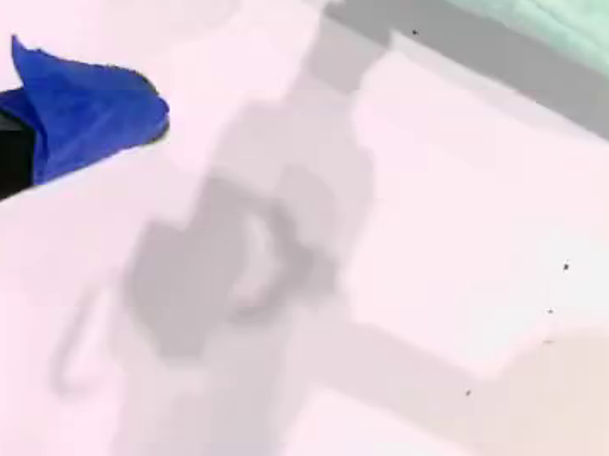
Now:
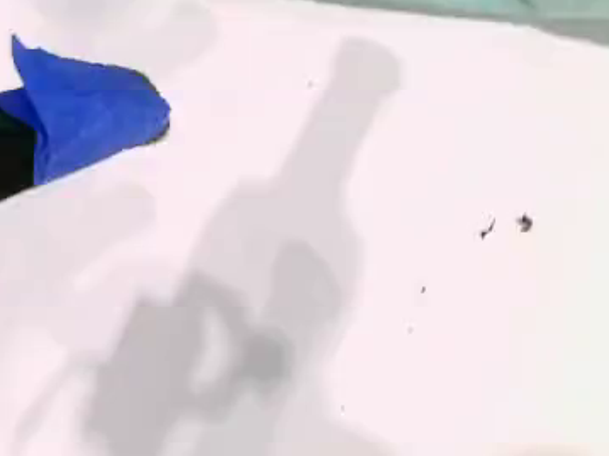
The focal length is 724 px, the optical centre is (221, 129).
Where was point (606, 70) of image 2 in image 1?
out of view
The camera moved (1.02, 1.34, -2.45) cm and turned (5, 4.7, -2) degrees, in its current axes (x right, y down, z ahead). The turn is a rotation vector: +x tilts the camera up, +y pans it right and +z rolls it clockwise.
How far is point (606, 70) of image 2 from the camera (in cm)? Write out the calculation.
In image 1: out of view, so can't triangulate
Depth ≈ 16.0 cm
